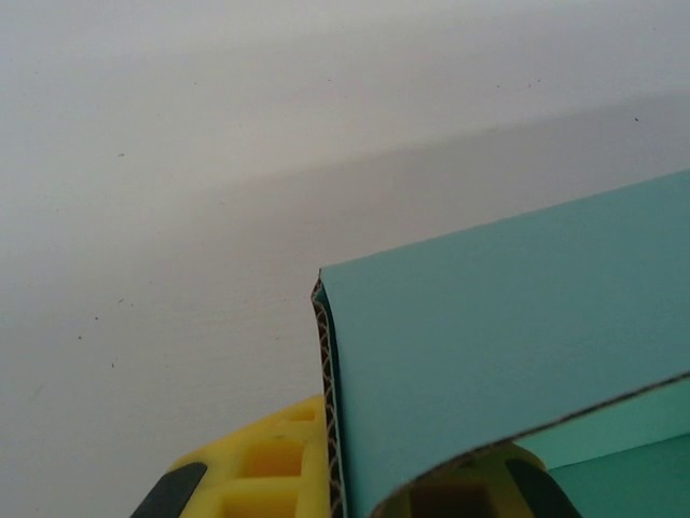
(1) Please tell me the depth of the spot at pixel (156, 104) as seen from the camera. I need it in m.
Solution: 0.189m.
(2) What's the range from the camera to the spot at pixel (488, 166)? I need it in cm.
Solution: 17.2cm.
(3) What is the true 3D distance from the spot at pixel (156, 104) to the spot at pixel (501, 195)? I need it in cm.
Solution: 15.5cm.
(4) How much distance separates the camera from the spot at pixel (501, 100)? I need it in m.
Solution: 0.183m.
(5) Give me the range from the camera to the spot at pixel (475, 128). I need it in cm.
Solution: 17.8cm.
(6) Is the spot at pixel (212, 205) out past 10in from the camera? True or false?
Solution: False.
